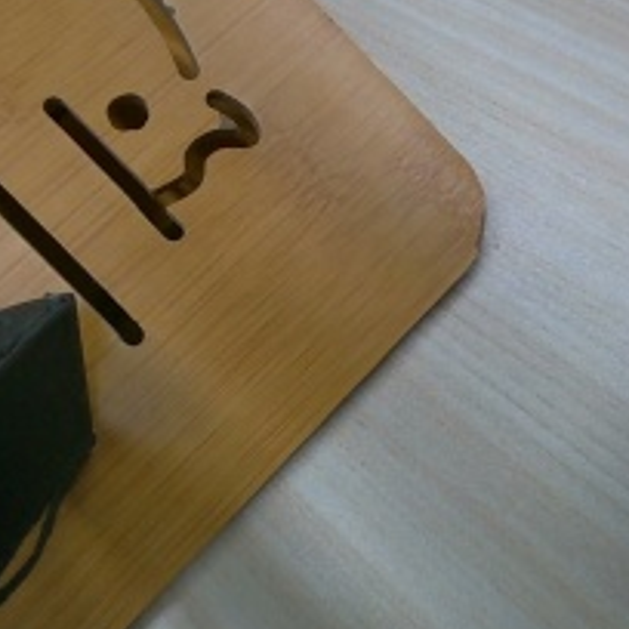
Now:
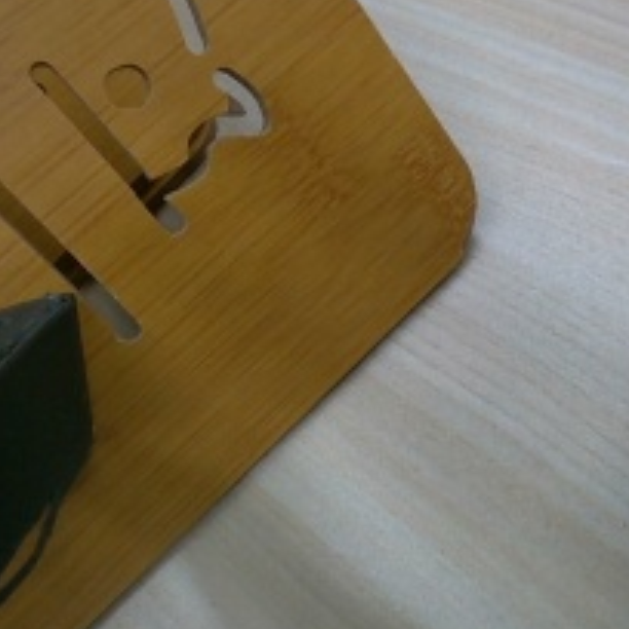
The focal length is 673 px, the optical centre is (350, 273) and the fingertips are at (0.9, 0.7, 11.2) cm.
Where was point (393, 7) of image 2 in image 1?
[496, 10]
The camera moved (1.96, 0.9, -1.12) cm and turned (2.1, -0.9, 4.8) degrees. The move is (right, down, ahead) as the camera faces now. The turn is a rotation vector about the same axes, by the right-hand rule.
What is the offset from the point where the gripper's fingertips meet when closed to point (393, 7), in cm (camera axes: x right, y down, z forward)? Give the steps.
Match in image 1: (496, 10)
Lens distortion: small
Without the rotation = (496, 10) rotated by (-2.1, 0.9, -4.8) degrees = (484, 26)
Parallax in x = 484 - 393 = 91 px
Pixels from centre = 484 - 350 = 134 px
Depth = (focal length * move right - pixels from centre * move ahead) / parallax = (673 * 1.96 - 134 * (-1.12)) / 91 = (1319.08 - (-150.08)) / 91 = 1469.16 / 91 = 16.1 cm
Right of the camera = (x - centre x) * depth / focal length = (393 - 350) * 16.1 / 673 = 1.0 cm
Down from the camera = (y - centre y) * depth / focal length = (7 - 273) * 16.1 / 673 = -6.4 cm
From the fingertips = (right, down, depth) - fingertips = (1.0, -6.4, 16.1) - (0.9, 0.7, 11.2) = (0.1, -7.1, 4.9) cm
Between the fingers? no
